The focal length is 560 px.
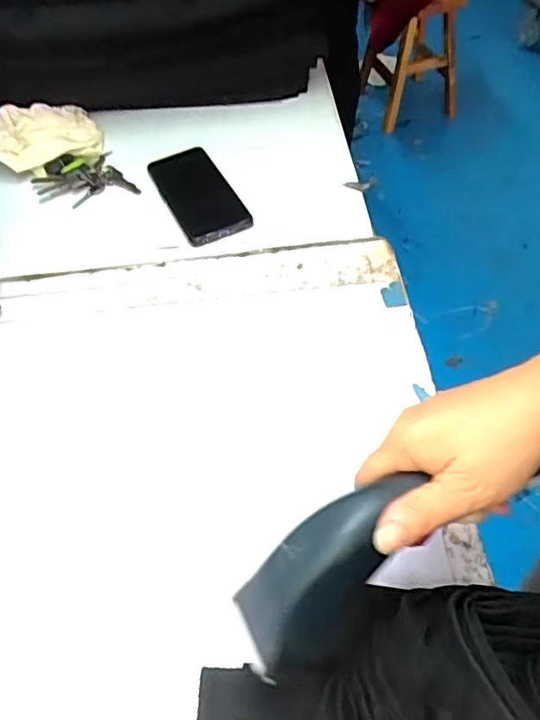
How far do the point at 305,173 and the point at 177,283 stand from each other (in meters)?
0.362

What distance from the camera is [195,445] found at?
0.578m

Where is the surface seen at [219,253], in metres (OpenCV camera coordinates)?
(-0.055, -0.116, 0.609)

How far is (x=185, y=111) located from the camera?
79.8 centimetres

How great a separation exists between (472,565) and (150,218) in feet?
1.623

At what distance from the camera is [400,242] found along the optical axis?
183.2cm

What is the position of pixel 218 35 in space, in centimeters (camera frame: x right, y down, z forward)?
(-6.5, -40.8, 70.1)

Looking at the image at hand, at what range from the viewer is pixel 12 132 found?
0.706 meters

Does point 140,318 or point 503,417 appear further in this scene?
point 140,318

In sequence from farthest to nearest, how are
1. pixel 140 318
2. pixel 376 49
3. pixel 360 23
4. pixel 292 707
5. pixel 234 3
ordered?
pixel 376 49
pixel 360 23
pixel 234 3
pixel 140 318
pixel 292 707

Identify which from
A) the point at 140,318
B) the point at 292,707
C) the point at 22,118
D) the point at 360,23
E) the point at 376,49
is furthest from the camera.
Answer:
the point at 376,49

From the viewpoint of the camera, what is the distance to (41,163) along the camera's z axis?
70.8 cm

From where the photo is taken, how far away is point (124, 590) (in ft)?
1.789

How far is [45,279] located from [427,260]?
1.436 m

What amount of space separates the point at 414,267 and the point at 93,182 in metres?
1.335

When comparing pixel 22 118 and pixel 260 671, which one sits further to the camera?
pixel 22 118

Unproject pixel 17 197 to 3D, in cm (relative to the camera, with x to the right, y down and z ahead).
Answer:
(-31.5, -20.3, 69.7)

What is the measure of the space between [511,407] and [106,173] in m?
0.594

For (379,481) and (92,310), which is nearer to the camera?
(379,481)

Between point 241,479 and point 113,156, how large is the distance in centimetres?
45.3

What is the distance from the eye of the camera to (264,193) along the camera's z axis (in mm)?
886

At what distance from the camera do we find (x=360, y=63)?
2.263m

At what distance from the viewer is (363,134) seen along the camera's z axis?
2.375m
